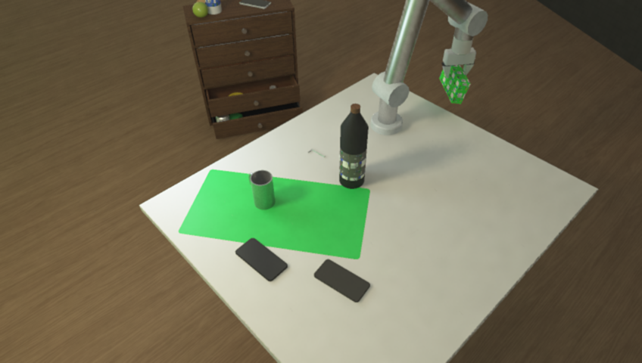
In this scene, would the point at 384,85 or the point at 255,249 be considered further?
the point at 384,85

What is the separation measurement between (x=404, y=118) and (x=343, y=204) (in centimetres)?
53.1

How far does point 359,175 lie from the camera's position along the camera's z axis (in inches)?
60.04

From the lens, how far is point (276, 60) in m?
2.622

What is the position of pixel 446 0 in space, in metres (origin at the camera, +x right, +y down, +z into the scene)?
(0.410, -0.594, 1.504)

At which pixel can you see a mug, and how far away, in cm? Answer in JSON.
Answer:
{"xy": [262, 191], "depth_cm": 143.9}

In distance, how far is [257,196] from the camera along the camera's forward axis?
1457 millimetres

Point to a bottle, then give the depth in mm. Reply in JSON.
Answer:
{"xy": [353, 149], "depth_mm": 1436}

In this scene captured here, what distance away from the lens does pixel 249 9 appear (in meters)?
2.444

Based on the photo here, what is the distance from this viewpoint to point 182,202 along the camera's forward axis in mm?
1528

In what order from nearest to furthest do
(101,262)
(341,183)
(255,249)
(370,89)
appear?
(255,249)
(341,183)
(370,89)
(101,262)

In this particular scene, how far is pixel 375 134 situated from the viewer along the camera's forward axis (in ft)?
5.791

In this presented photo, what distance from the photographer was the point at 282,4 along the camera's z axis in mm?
2485

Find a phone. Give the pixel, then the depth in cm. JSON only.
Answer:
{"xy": [261, 259], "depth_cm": 135.1}

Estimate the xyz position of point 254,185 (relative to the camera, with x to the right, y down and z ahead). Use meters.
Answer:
(-0.206, 0.013, 1.427)

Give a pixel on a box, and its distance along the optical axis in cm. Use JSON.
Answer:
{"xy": [455, 84], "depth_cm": 179.6}

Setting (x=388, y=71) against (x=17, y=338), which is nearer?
(x=388, y=71)

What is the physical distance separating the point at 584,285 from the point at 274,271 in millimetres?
1460

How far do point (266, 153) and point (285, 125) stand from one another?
0.175m

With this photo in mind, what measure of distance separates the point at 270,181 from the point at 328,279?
35.7 centimetres

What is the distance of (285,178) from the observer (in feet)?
5.262
